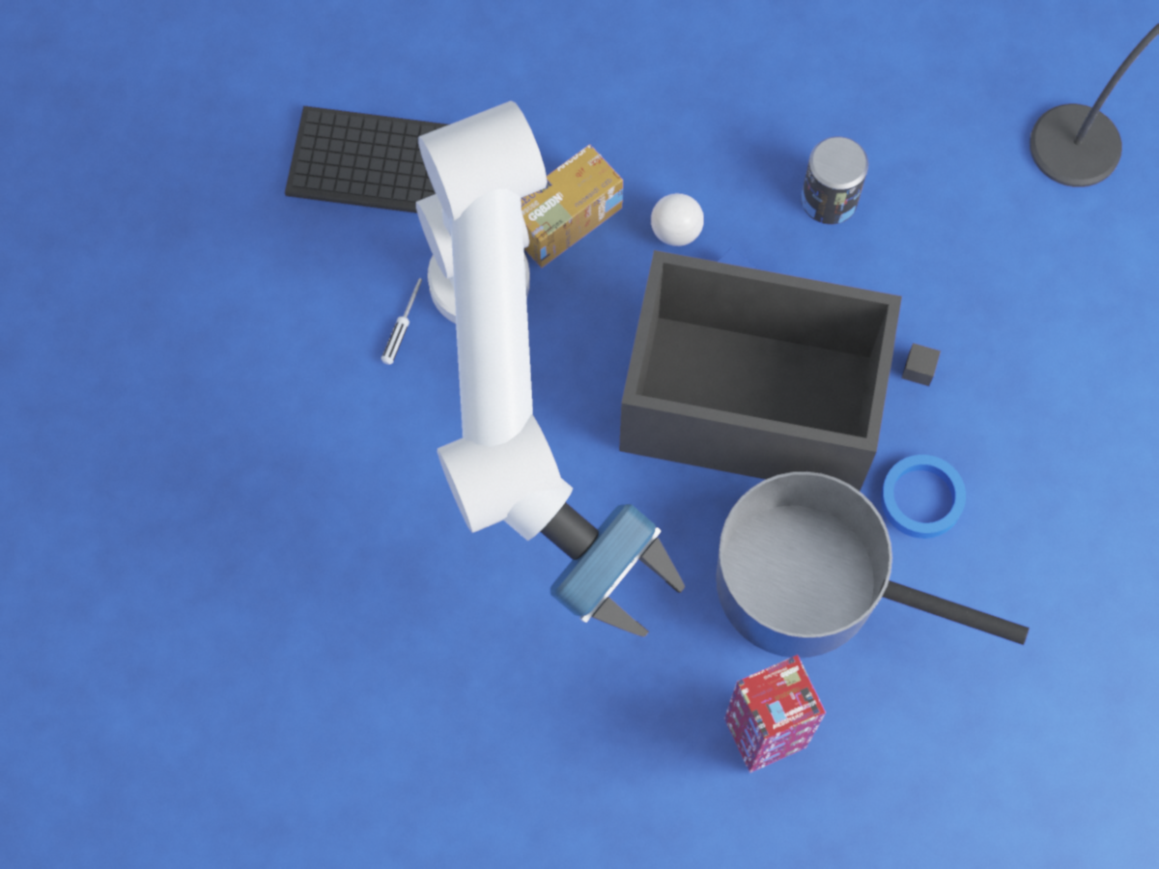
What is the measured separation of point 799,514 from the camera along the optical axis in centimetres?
241.2

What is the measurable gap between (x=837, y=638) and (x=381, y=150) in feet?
2.866

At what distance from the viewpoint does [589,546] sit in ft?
6.893

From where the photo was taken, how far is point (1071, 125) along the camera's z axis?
2.578 m

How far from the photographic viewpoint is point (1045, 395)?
2.469 m

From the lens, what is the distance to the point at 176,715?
2334mm

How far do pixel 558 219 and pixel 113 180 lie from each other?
1.963 ft

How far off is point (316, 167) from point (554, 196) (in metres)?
0.327

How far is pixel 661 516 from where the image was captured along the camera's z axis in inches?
95.13

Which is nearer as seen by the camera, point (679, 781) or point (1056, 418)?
point (679, 781)

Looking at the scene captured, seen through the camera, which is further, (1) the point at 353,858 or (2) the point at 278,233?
(2) the point at 278,233

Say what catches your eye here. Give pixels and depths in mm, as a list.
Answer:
- pot (817, 569): 2388 mm
- box (774, 714): 2127 mm

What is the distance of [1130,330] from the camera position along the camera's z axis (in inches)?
98.35

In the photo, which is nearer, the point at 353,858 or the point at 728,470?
the point at 353,858

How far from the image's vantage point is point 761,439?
230.4 centimetres

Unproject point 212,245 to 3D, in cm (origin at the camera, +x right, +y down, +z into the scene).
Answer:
(-47.5, -24.4, 254.2)

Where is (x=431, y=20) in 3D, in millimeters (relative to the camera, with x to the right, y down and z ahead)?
(-200, -559, 2655)

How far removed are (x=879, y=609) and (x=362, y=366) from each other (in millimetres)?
711
